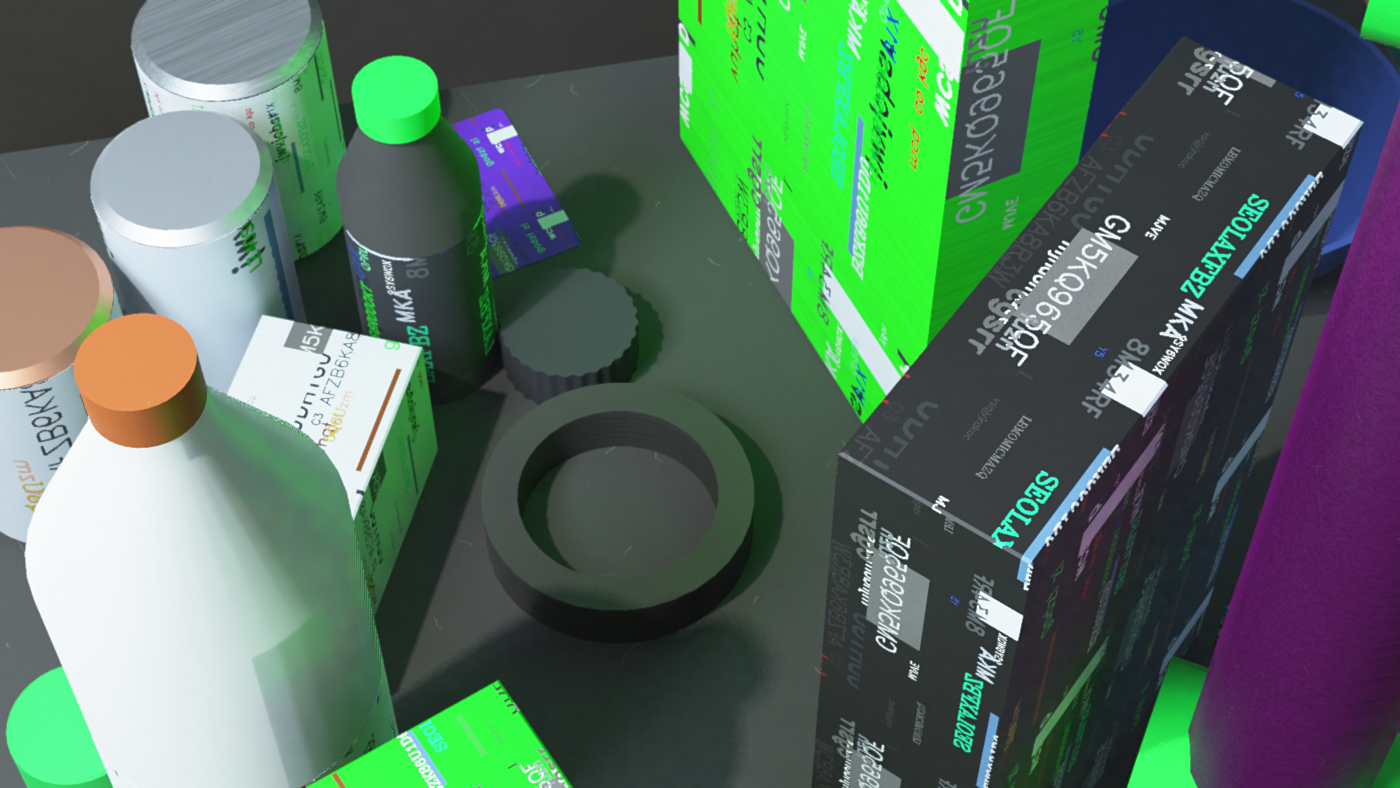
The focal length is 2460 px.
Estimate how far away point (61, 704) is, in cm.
80.1
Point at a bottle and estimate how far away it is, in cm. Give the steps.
Pixel: (418, 229)
Edges: (346, 242), (484, 219)
Apparent span = √((484 − 346)² + (242 − 219)²) = 140 px
Physical span ≈ 5.2 cm
Distance = focal length × physical span ÷ apparent span = 2460 × 5.2 ÷ 140 = 91.4 cm
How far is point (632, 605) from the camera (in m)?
0.897
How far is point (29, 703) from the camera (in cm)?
80.1
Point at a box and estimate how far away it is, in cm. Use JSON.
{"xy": [1076, 446], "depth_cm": 62.2}
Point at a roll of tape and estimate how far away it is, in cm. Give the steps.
Pixel: (606, 427)
Edges: (482, 513), (753, 513)
Apparent span = 753 − 482 = 271 px
Physical span ≈ 10.2 cm
Distance = focal length × physical span ÷ apparent span = 2460 × 10.2 ÷ 271 = 92.6 cm
